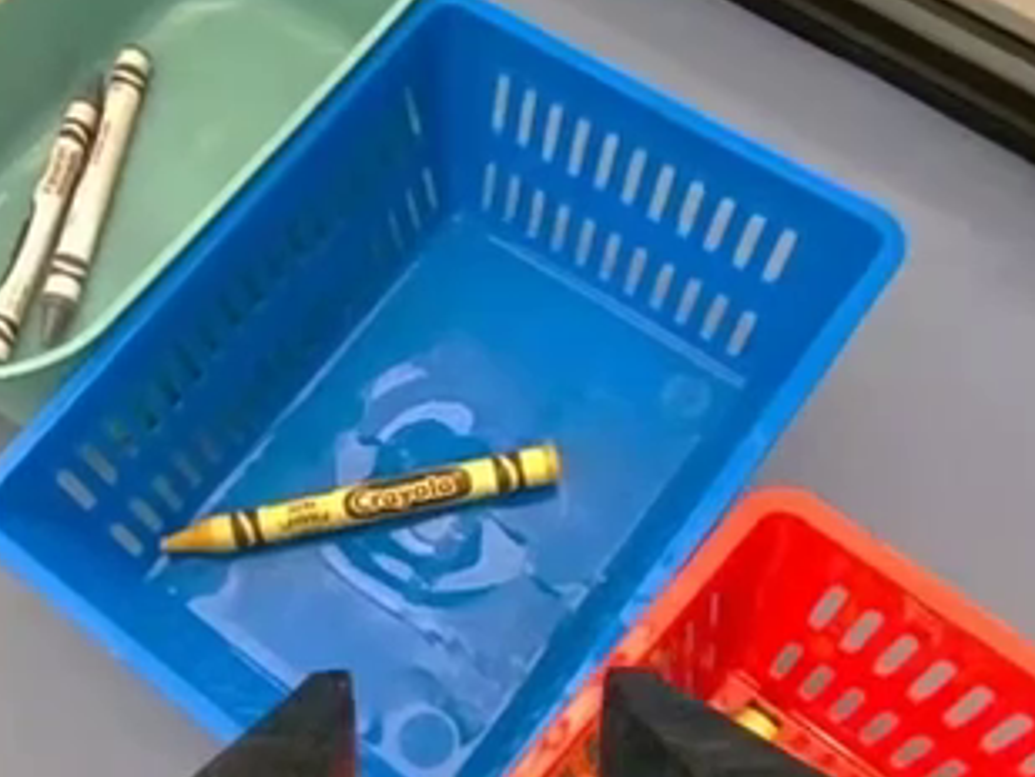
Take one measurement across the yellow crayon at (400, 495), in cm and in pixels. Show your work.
Actual size: about 9.2 cm
Opposite edges: (162, 546), (558, 462)
Size in pixels = sqrt((558 - 162)^2 + (546 - 462)^2) = 405 px
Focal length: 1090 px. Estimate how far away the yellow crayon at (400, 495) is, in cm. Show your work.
Distance = focal length * actual size / size in pixels = 1090 * 9.2 / 405 = 24.8 cm
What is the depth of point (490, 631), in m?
0.241
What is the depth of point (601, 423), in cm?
25.4
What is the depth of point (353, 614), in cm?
24.5
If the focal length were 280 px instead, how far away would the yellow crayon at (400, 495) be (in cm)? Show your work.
Distance = focal length * actual size / size in pixels = 280 * 9.2 / 405 = 6.4 cm
